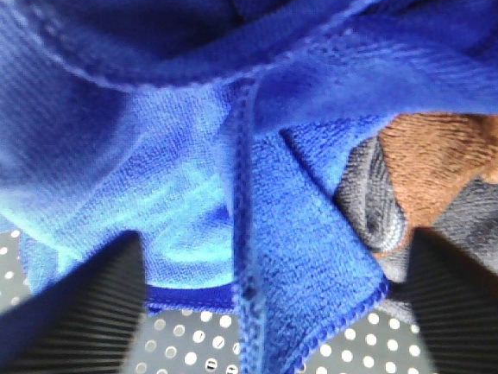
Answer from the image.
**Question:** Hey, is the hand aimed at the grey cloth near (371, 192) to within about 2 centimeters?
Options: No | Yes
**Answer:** No

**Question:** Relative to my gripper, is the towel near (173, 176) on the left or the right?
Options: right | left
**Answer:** left

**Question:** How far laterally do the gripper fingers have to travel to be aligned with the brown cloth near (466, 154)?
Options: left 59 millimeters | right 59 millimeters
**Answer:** right 59 millimeters

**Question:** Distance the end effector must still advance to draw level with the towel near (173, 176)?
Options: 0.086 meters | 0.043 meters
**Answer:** 0.043 meters

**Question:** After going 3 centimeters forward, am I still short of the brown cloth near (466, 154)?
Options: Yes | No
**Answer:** No

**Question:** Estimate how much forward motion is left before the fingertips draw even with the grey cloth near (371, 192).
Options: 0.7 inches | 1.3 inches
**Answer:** 1.3 inches

